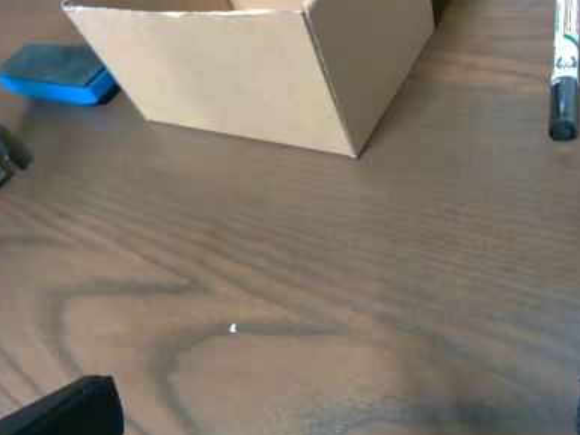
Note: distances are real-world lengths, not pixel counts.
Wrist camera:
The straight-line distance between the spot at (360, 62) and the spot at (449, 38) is four inches.
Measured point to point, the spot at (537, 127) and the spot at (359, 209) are four inches apart.
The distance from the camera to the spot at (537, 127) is ten inches.
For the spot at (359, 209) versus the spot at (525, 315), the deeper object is the spot at (359, 209).
